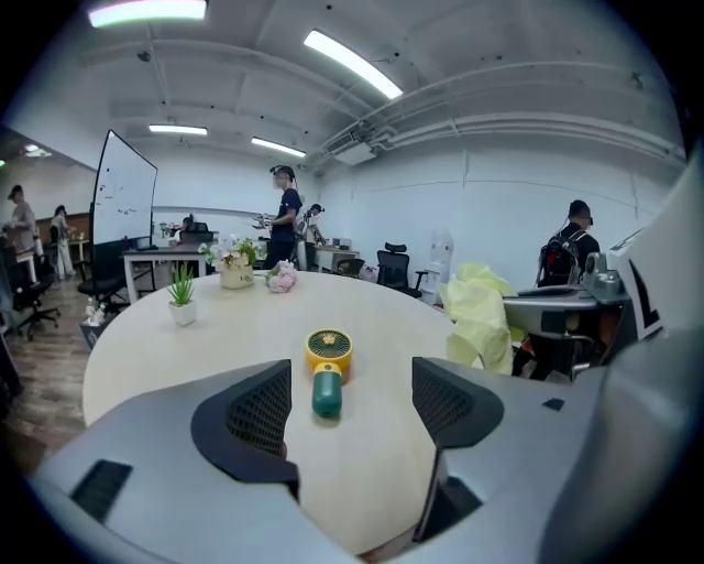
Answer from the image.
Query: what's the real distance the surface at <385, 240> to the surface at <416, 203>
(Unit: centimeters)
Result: Close to 94.4 centimeters.
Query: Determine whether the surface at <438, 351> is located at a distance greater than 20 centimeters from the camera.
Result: Yes
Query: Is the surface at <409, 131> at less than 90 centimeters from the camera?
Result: No
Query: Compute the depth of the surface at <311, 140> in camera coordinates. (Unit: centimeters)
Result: About 350.4 centimeters.
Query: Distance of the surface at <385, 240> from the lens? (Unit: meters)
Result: 3.327 meters, roughly.
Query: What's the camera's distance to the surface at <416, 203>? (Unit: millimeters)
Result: Roughly 2783 millimeters.
